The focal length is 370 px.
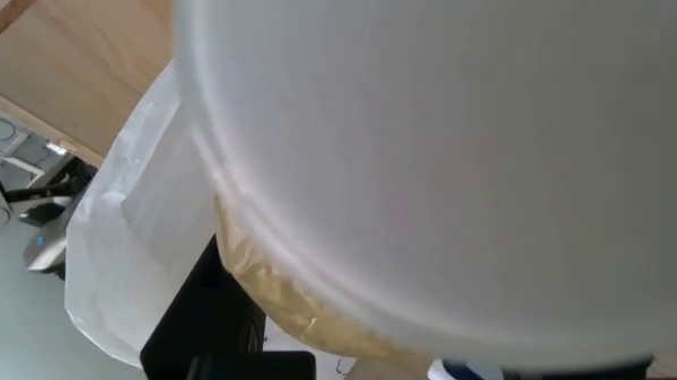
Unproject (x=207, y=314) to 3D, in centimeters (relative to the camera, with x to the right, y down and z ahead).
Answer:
(-2.8, 2.7, 7.8)

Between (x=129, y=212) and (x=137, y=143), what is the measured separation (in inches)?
1.99

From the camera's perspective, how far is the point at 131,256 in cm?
27.3

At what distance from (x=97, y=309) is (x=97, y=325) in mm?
11

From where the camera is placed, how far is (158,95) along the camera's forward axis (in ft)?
0.844

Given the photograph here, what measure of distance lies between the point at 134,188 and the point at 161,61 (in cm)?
41.2

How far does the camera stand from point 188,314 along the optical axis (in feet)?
0.255

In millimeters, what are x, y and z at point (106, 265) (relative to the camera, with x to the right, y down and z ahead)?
(-168, 55, 262)

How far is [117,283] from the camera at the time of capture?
0.873 feet

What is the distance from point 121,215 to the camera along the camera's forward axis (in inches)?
10.31

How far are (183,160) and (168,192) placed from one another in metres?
0.028

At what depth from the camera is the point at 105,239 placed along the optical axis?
0.850ft

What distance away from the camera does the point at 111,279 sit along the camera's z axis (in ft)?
0.862

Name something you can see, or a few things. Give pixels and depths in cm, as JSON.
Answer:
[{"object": "bag", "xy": [132, 252], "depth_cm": 27.3}]

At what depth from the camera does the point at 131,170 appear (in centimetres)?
26.1
